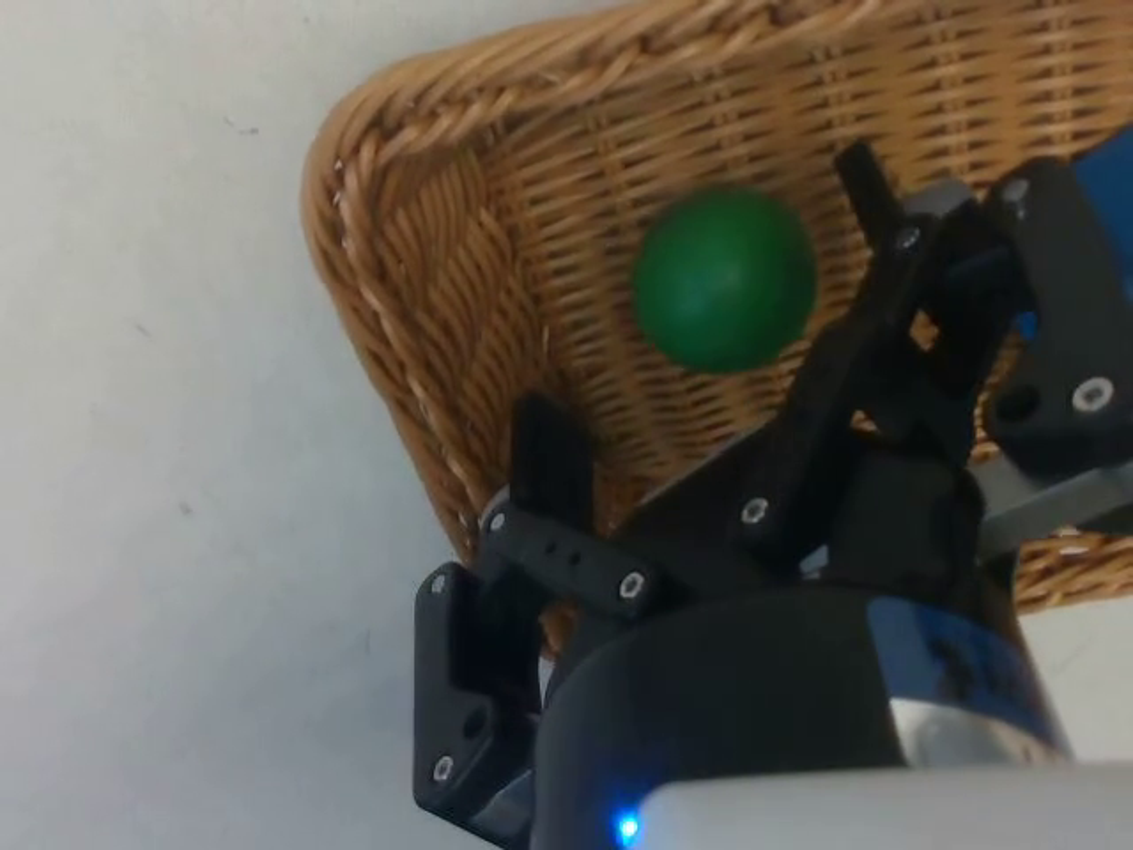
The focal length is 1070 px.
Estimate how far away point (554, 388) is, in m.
0.302
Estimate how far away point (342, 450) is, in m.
0.339
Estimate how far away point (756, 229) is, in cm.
23.7
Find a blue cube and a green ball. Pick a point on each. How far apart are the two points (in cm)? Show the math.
Blue cube: pixel (1107, 169), depth: about 25.4 cm
Green ball: pixel (723, 277), depth: about 23.6 cm
Difference across the image: about 9.6 cm
Depth difference = 25.4 - 23.6 = 1.8 cm
Distance = sqrt(difference across the image^2 + depth difference^2) = sqrt(9.6^2 + 1.8^2) = 9.8 cm
